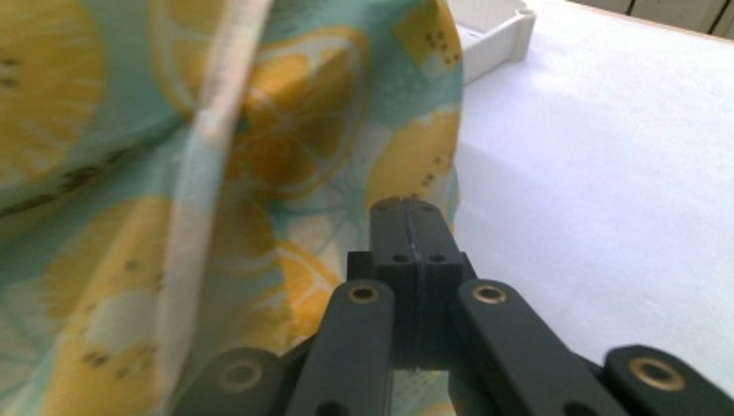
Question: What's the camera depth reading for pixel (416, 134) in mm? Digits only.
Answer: 144

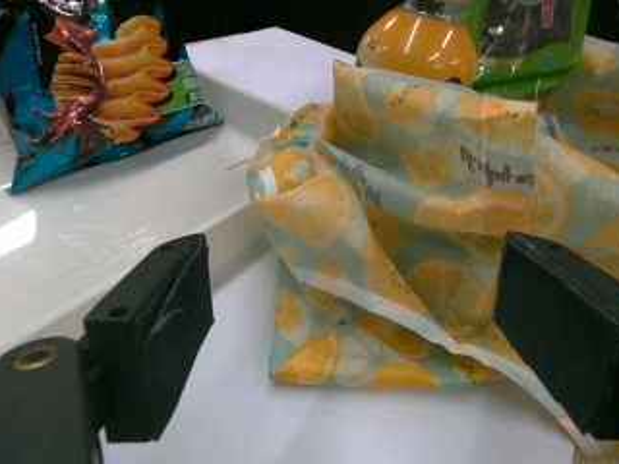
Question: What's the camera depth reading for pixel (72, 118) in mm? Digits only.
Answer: 256

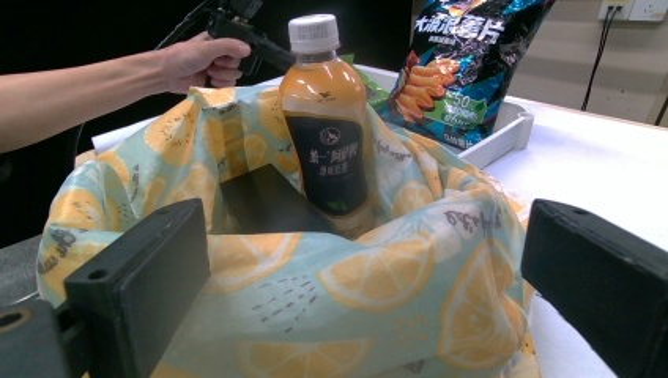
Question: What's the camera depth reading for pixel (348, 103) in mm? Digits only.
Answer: 218

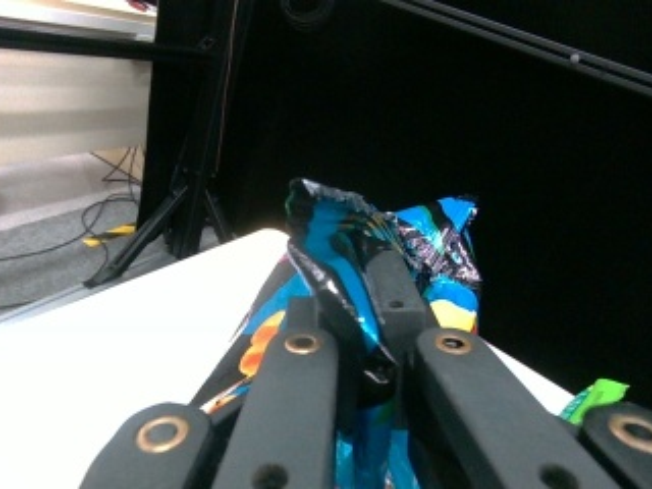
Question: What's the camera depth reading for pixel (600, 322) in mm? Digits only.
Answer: 1152

